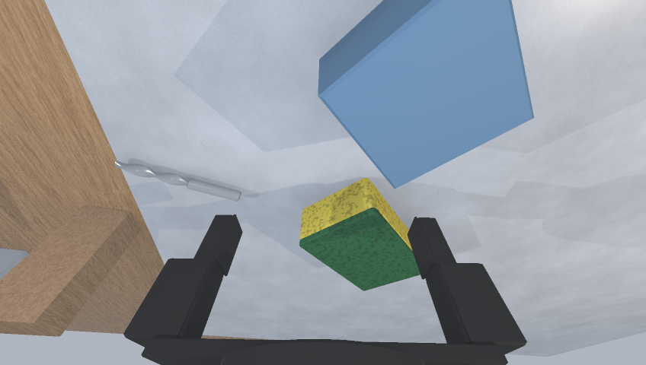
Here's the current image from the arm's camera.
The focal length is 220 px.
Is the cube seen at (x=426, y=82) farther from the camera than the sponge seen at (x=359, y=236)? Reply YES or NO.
NO

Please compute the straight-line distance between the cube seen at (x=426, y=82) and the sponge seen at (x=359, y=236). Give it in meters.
Roughly 0.121 meters

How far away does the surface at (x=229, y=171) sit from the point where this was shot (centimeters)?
Roughly 17.8 centimeters

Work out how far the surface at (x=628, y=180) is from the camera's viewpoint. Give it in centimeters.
Roughly 18.6 centimeters

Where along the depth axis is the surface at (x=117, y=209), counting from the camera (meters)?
Roughly 1.493 meters

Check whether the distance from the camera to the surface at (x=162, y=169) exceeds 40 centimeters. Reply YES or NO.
NO

